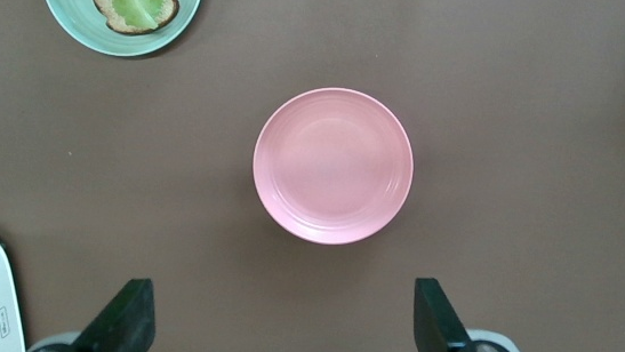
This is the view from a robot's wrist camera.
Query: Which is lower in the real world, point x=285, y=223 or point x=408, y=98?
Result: point x=408, y=98
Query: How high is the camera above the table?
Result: 563mm
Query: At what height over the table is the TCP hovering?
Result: 406mm
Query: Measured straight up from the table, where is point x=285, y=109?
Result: 19mm
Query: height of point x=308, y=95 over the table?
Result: 17mm
